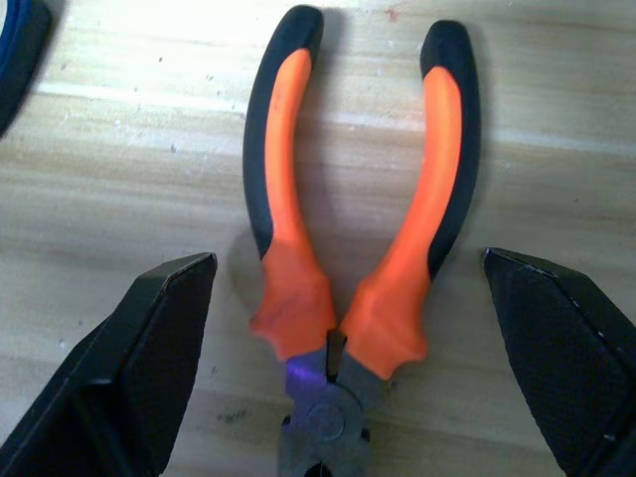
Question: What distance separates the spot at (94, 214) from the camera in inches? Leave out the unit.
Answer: 4.5

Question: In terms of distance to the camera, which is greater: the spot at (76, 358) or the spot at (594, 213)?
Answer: spot at (594, 213)

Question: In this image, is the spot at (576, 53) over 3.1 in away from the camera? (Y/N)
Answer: Y

